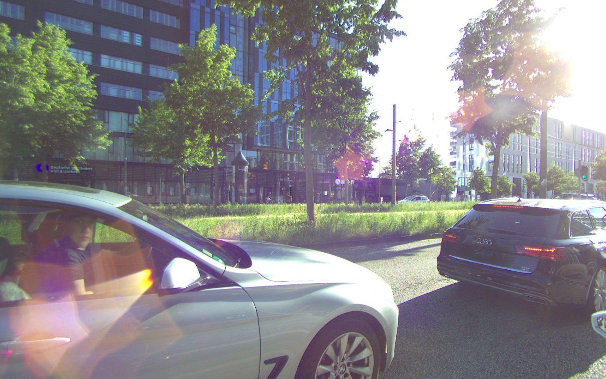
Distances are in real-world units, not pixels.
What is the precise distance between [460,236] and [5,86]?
18495mm

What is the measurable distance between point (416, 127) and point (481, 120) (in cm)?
3229

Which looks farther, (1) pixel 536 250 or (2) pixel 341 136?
(2) pixel 341 136

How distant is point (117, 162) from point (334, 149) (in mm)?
28025

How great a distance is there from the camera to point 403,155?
4310cm

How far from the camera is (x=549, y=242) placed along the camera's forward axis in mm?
3755

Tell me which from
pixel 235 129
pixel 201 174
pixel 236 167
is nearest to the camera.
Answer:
pixel 235 129

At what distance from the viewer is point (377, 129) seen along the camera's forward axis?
23.4 m

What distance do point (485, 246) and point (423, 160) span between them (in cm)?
2547

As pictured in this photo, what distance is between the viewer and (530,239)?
12.4ft

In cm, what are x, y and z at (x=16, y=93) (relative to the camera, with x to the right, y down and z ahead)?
(-1294, -423, 1394)

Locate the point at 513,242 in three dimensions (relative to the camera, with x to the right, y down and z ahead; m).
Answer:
(2.62, 0.61, 3.91)

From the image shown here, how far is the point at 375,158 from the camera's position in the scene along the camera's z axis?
38026 millimetres

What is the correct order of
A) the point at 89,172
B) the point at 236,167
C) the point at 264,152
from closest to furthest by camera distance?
the point at 236,167 → the point at 89,172 → the point at 264,152

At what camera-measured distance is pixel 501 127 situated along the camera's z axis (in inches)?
606

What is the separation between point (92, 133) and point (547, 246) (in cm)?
3307

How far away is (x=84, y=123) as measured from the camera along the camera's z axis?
23658 millimetres

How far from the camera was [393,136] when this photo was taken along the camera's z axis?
87.9ft

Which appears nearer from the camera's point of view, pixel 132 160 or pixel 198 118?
pixel 198 118

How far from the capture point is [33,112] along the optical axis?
593 inches

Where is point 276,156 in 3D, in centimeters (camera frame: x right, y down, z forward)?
(-458, -537, 4905)

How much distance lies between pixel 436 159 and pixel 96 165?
124ft

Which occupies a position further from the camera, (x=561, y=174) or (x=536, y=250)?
(x=561, y=174)
